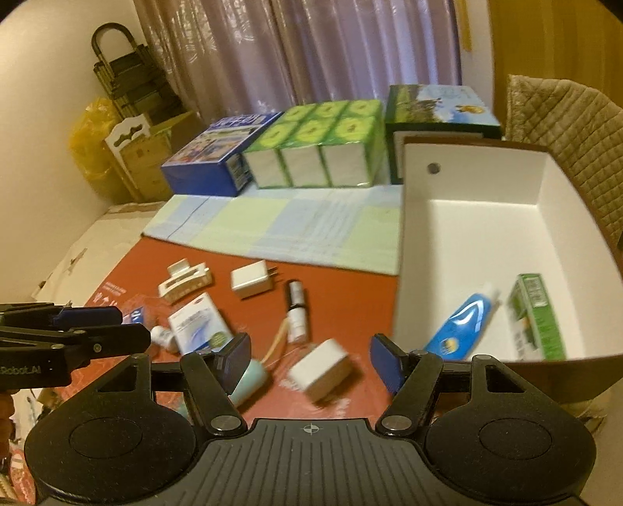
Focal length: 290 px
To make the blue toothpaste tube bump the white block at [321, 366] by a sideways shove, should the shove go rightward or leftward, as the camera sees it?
leftward
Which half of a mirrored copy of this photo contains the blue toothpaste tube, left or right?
left
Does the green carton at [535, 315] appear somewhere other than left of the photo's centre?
yes
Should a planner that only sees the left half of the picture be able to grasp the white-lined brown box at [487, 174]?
no
